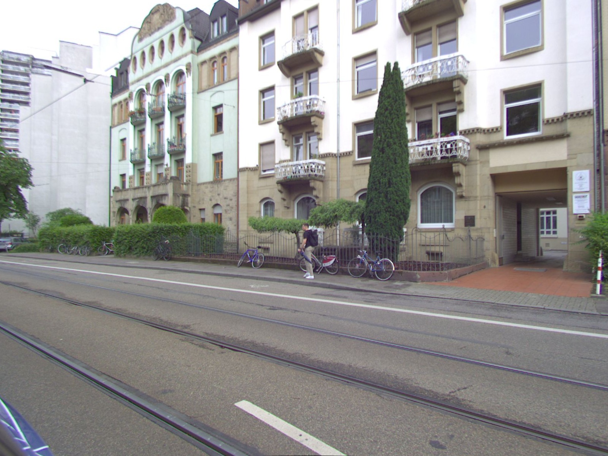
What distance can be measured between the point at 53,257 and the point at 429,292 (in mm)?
27795

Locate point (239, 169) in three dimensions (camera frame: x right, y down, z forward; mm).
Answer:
(-4392, -3857, 25887)

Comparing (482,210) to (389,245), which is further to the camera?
(482,210)

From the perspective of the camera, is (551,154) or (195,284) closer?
(195,284)

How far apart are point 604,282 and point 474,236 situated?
22.3 ft

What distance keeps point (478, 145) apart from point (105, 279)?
1542cm

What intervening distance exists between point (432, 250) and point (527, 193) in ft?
16.6

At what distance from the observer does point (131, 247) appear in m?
23.6

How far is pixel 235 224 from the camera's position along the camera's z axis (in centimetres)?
2648

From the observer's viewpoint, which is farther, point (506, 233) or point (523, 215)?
point (523, 215)

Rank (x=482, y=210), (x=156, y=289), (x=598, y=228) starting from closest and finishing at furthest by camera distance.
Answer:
(x=156, y=289) → (x=598, y=228) → (x=482, y=210)

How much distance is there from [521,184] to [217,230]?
56.6ft

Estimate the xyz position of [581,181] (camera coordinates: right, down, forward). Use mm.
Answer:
(10234, -1681, 13761)

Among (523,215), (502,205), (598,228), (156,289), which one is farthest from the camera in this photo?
(523,215)

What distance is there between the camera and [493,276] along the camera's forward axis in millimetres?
12627

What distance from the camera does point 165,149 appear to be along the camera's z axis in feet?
103

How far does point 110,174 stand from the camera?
3891 cm

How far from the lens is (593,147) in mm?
13551

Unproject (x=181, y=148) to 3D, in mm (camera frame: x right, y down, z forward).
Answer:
(-11202, -7128, 34923)

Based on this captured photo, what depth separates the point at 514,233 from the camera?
64.8 ft

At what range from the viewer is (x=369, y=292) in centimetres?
1074

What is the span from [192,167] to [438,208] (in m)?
19.1

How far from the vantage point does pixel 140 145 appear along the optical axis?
35.1m
